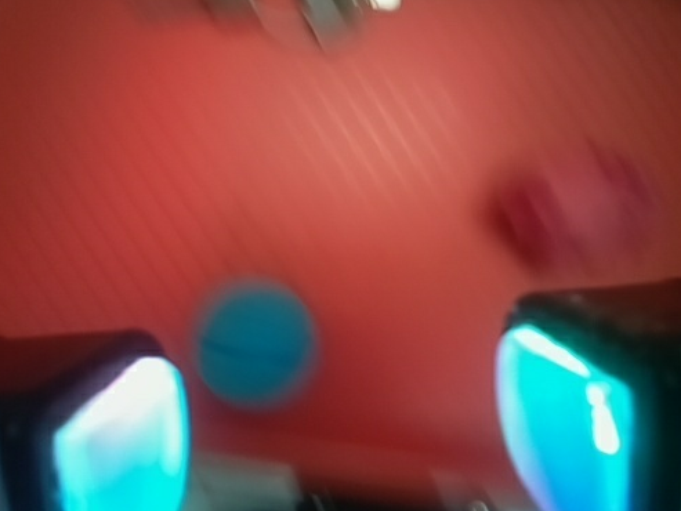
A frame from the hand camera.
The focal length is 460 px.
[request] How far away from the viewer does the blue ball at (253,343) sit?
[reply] 17.3 cm
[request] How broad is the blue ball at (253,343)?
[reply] 4.5 cm
